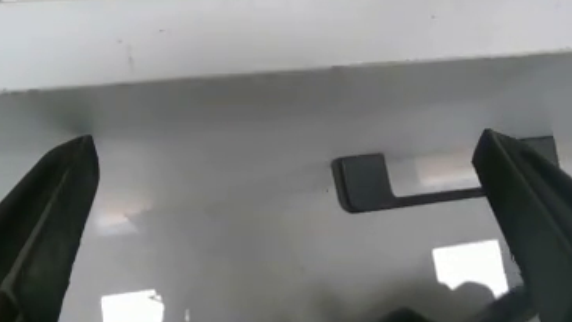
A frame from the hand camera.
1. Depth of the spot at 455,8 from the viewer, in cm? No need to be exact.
13 centimeters.
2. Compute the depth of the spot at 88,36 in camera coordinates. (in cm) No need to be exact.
11 centimeters.
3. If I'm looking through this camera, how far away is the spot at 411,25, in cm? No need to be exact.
12 centimeters.
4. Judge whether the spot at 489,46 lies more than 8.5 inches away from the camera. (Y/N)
N.
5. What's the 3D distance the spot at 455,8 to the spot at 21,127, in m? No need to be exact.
0.11 meters.
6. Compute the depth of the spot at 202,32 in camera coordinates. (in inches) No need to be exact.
4 inches.
